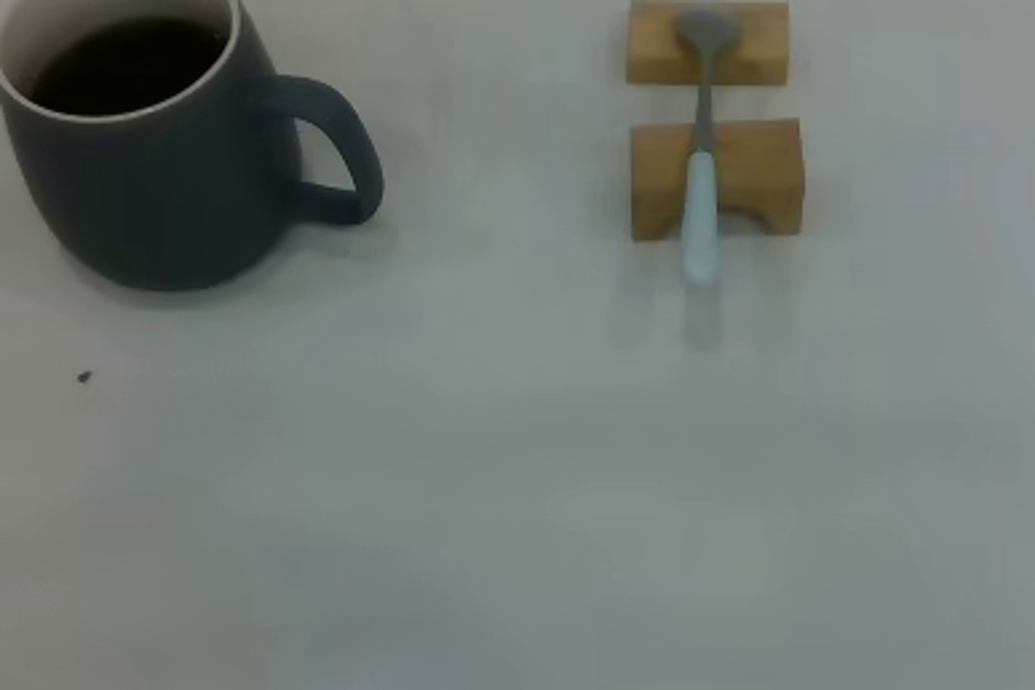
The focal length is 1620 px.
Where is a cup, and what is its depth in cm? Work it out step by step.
Location: (143, 185)
Endpoints: (24, 176), (275, 67)
Apparent span = sqrt((275 - 24)^2 + (176 - 67)^2) = 274 px
Physical span ≈ 9.0 cm
Distance = focal length * physical span / apparent span = 1620 * 9.0 / 274 = 53.2 cm
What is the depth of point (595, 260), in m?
0.583
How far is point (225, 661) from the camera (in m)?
0.507
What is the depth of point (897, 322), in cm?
56.6
